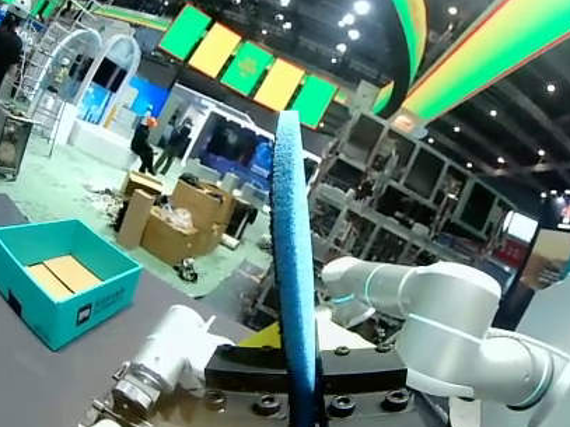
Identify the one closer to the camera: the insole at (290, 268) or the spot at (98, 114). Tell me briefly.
It looks like the insole at (290, 268) is nearer.
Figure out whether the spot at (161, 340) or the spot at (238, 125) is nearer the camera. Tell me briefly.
The spot at (161, 340) is nearer the lens.
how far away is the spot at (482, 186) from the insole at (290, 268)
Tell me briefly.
Looks like 2.78 m.
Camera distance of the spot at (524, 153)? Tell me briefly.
It's roughly 5.58 m from the lens.
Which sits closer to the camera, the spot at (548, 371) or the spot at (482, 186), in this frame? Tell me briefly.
The nearer one is the spot at (548, 371).
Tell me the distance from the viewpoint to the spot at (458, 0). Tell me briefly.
Depth: 3.30 m.
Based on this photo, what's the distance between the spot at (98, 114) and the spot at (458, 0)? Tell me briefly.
The distance is about 7.35 m.
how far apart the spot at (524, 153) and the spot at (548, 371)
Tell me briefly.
Roughly 7.91 m.
